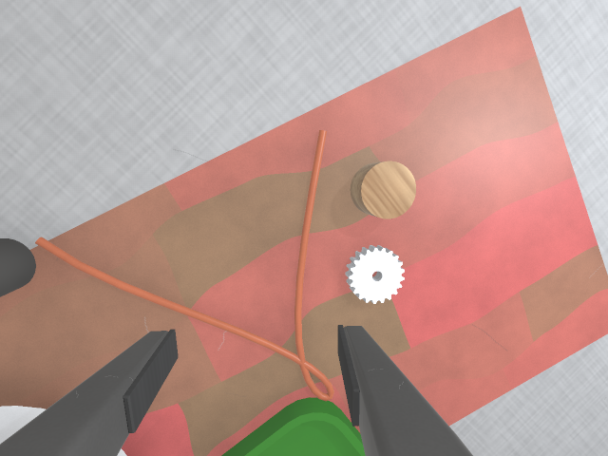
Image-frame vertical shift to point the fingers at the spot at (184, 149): Up.
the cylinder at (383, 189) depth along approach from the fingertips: 9.2 centimeters.
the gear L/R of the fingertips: Right.
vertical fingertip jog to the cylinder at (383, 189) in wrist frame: Up 5.0 centimeters.
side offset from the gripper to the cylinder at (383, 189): Right 7.0 centimeters.
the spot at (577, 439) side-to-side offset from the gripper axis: Right 25.9 centimeters.
